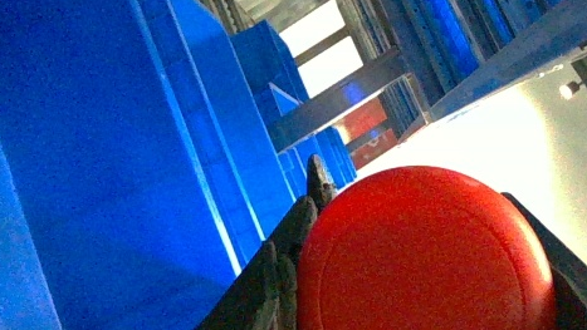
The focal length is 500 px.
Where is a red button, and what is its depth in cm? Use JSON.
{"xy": [425, 287], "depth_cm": 6.8}
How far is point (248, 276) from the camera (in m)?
0.071
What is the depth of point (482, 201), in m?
0.070
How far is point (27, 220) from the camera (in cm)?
41.2
